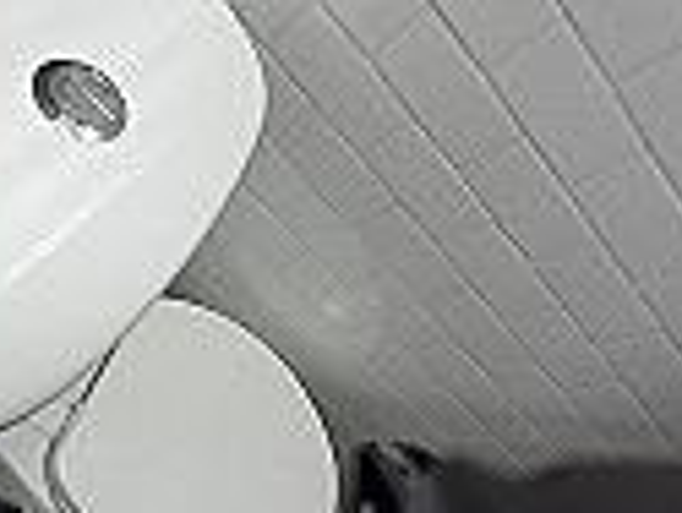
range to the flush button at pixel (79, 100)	28 cm.
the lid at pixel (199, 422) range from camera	66 cm.
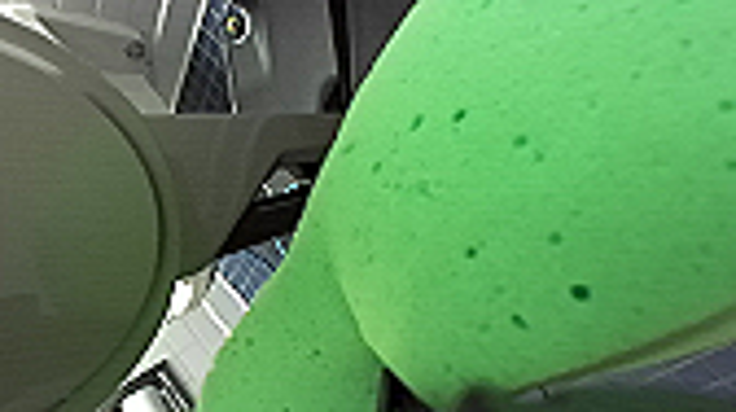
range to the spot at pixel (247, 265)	109 cm.
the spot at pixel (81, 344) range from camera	12 cm.
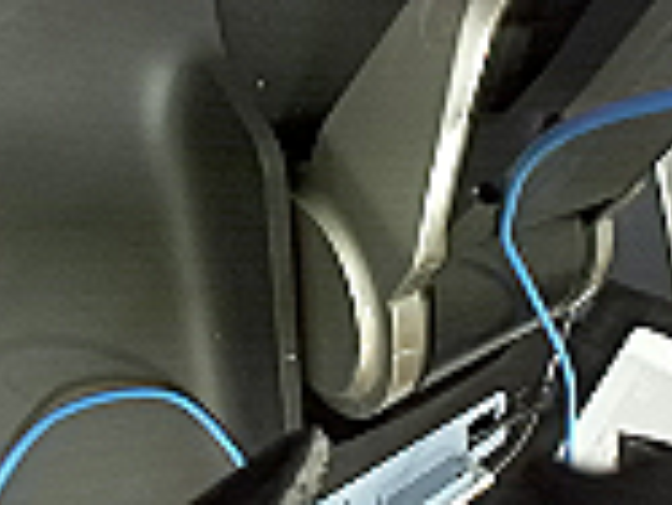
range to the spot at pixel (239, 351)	24 cm.
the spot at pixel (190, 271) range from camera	23 cm.
